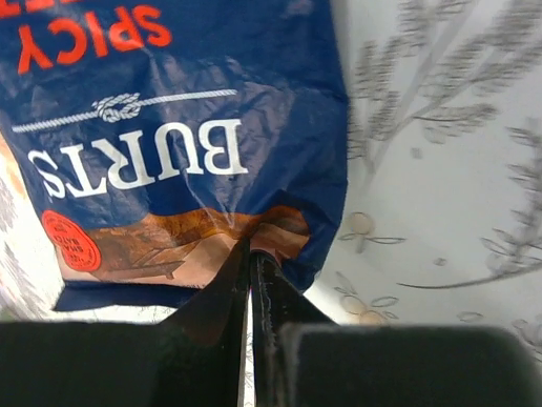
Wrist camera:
[request] Can you tell how far the bag @ [167, 99] is from the camera? A rough figure will do.
[reply] The camera is 12 cm from the bag @ [167, 99].
[request] How far away from the viewer does the spot at pixel [247, 22] sit? A rough figure will do.
[reply] Somewhere near 10 cm.
[request] What is the distance between the camera and the spot at pixel [464, 177]? A rough figure will do.
[reply] Maybe 11 cm.
[request] In this picture, how far from the camera is the spot at pixel [15, 120]? A rough figure will do.
[reply] 12 cm from the camera.
